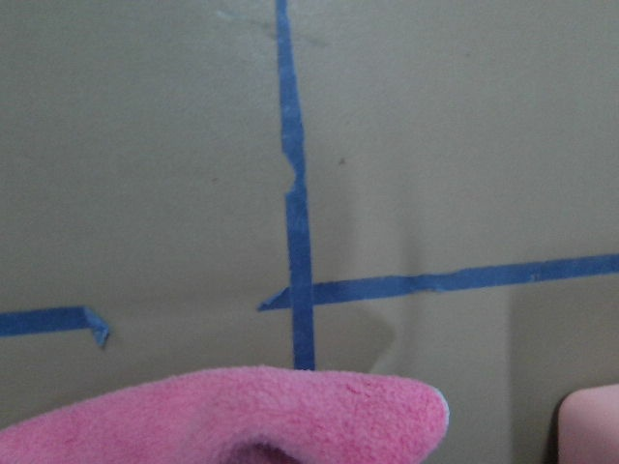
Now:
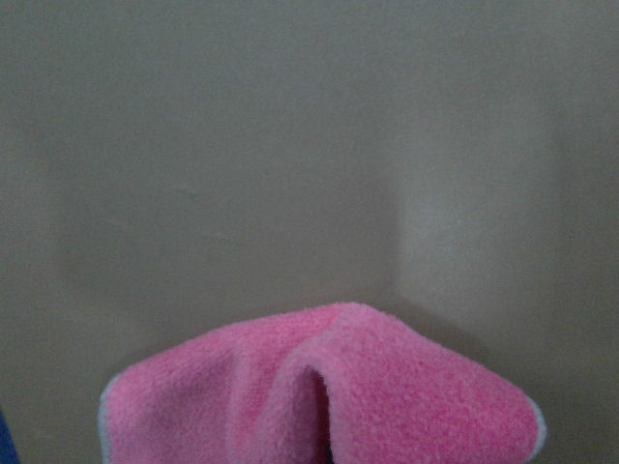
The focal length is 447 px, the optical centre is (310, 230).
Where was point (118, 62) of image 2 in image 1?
out of view
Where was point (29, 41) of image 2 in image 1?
out of view
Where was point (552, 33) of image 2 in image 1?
out of view
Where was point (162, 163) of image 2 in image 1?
out of view
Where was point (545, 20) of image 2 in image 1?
out of view
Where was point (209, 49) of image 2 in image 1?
out of view
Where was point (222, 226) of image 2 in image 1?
out of view
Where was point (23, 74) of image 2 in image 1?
out of view
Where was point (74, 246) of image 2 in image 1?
out of view
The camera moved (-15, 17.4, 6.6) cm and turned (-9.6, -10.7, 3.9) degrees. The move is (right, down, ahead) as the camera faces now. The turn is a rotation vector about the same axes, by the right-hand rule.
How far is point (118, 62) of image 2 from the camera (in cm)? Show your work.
Same point in image 1: out of view, so can't triangulate
Depth by eye ≈ 16.1 cm
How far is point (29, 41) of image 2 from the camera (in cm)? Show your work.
Same point in image 1: out of view, so can't triangulate
Depth by eye ≈ 15.9 cm
